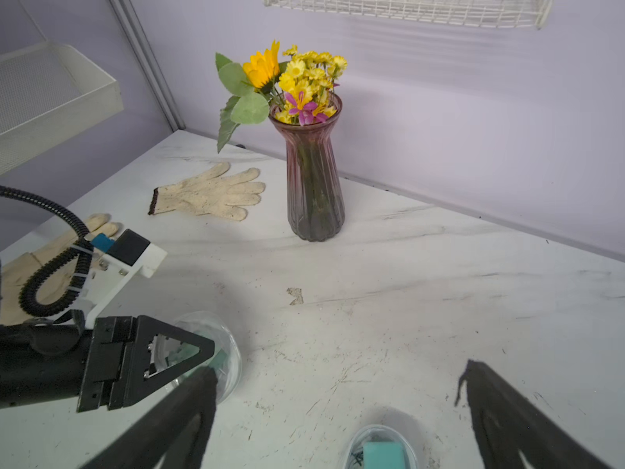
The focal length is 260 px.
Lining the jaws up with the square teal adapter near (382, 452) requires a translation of two inches to the right and nine inches down.
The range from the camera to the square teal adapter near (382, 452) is ten inches.
